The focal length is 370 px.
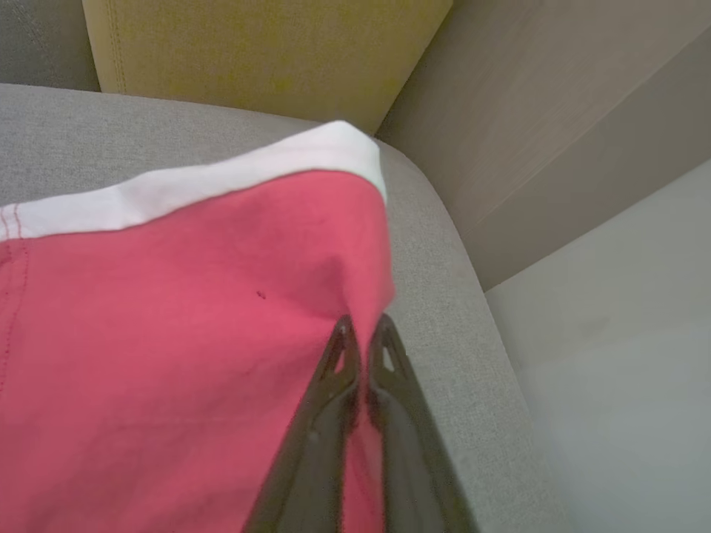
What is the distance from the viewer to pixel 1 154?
0.200 meters

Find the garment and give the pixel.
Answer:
[144, 334]

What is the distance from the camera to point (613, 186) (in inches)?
12.14

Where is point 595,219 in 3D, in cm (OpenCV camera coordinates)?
(22.4, -4.4, 33.9)

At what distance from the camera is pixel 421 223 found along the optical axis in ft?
1.050

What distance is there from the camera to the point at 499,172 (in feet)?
1.179

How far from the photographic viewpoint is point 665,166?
11.35 inches

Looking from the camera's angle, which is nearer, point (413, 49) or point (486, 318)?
point (486, 318)

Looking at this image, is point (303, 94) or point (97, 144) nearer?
point (97, 144)

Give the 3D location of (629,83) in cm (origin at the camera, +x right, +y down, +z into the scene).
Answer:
(19.1, -12.8, 25.6)

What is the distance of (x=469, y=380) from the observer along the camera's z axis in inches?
9.81

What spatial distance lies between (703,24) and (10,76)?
529 mm

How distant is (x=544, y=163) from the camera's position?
316mm

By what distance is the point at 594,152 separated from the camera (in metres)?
0.292

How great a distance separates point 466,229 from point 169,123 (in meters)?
0.289

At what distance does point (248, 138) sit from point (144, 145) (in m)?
0.077

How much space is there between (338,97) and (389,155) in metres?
0.090

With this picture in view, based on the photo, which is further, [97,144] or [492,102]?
[492,102]
